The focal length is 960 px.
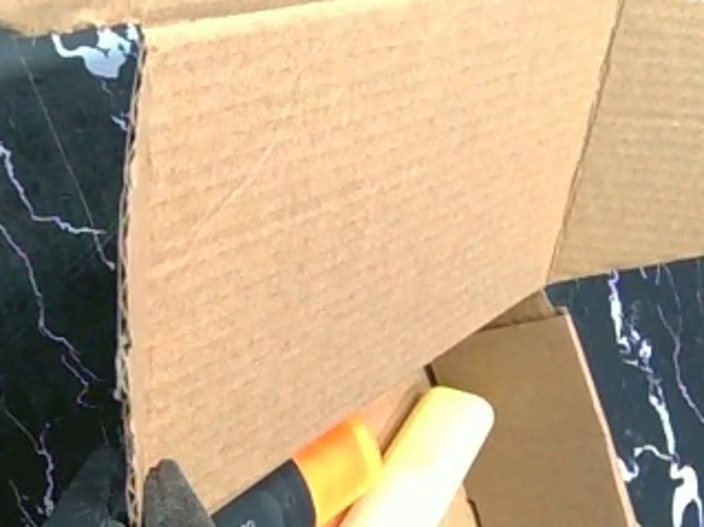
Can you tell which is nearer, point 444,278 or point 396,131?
point 396,131

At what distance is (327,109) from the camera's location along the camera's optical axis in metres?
0.16

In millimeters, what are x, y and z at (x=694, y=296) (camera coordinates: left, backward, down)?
(-139, -434, 15)

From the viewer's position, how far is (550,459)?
1.019ft

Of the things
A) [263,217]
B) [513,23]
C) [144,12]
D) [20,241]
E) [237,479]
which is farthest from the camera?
[20,241]

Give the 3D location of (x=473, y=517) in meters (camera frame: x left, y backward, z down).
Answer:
(-0.039, -0.326, 0.085)

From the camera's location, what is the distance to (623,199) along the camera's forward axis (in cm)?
28.0

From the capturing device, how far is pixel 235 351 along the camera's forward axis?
0.16 meters

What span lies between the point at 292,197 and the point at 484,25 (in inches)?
2.46

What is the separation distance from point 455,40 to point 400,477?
14.3cm

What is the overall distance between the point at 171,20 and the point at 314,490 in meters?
0.15

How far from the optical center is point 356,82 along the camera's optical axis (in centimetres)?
16.8

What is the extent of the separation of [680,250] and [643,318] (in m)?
0.12

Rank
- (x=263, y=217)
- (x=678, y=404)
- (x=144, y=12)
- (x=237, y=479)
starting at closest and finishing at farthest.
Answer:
(x=144, y=12) → (x=263, y=217) → (x=237, y=479) → (x=678, y=404)

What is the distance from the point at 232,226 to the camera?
150 mm

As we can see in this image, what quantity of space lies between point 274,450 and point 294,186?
0.181 feet

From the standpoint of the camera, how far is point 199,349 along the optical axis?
0.15 metres

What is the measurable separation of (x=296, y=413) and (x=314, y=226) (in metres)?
0.04

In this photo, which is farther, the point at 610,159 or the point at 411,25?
the point at 610,159

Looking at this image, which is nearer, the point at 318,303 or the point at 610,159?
the point at 318,303

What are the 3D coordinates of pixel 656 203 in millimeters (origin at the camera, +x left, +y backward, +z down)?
(-80, -282, -15)

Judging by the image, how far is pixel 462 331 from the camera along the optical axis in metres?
0.24

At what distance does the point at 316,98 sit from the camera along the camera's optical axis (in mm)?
160
